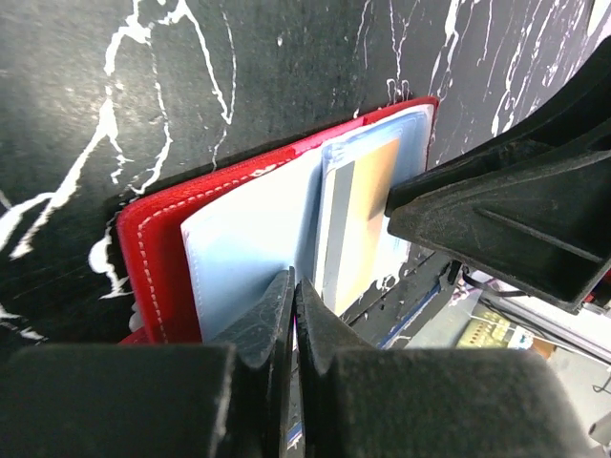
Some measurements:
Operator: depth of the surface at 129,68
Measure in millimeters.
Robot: Roughly 76 mm.
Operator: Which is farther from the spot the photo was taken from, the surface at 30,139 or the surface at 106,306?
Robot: Probably the surface at 106,306.
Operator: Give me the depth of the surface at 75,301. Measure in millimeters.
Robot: The depth is 90 mm.
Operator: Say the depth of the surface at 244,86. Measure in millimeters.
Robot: I'd say 100 mm.
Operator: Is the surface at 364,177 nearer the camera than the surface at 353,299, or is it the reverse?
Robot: The surface at 364,177 is in front.
